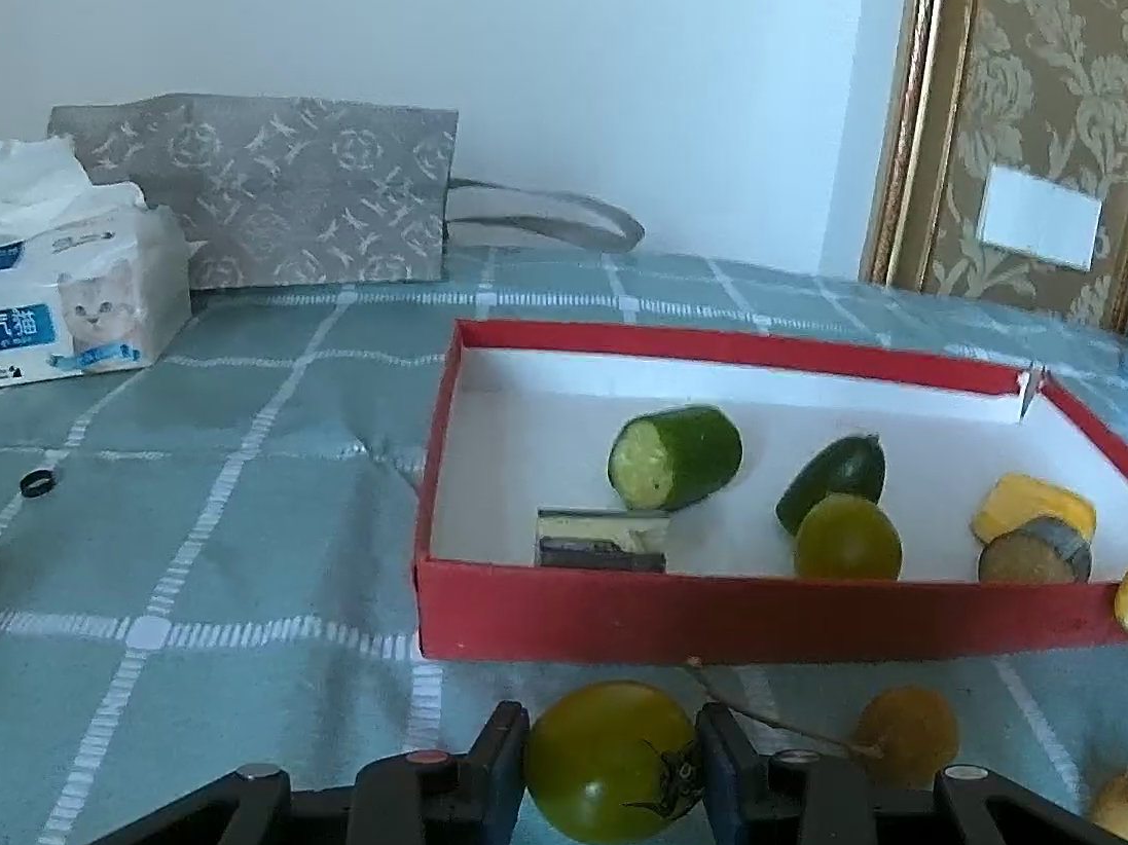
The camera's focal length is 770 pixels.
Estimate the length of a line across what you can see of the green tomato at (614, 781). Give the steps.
Physical size: about 3.0 cm
Opposite edges: (595, 683), (627, 843)
Apparent size = sqrt((627 - 595)^2 + (843 - 683)^2) = 163 px
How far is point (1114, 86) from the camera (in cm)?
63.5
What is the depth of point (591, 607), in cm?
19.5
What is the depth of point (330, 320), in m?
0.42
